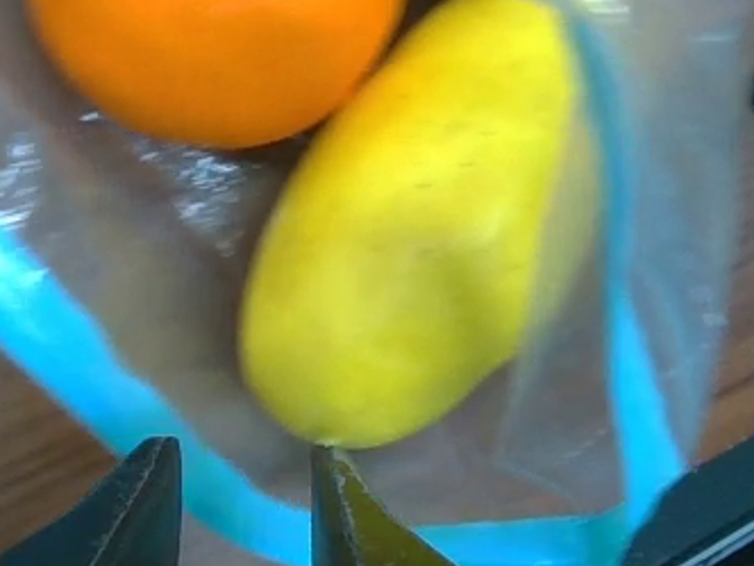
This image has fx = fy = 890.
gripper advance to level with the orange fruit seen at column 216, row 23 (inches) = 2.4
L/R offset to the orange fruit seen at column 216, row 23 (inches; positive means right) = -0.2
